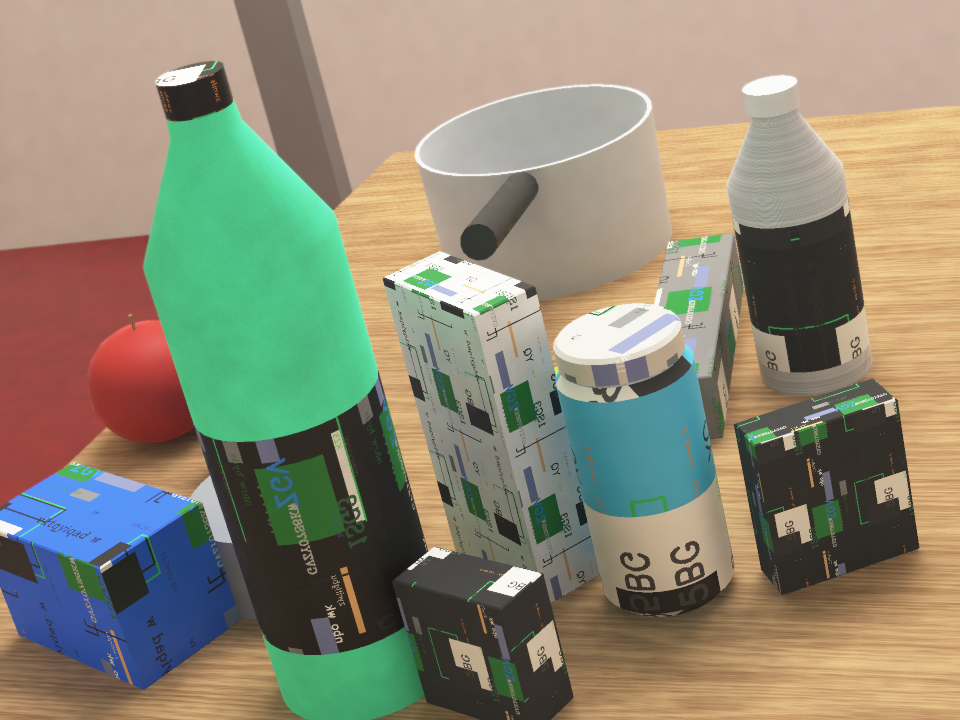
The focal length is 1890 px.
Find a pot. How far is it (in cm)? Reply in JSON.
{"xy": [566, 201], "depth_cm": 126.4}
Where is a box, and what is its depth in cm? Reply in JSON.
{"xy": [493, 417], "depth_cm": 90.9}
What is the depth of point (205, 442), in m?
0.853
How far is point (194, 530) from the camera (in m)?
0.971
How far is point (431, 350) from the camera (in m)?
0.936
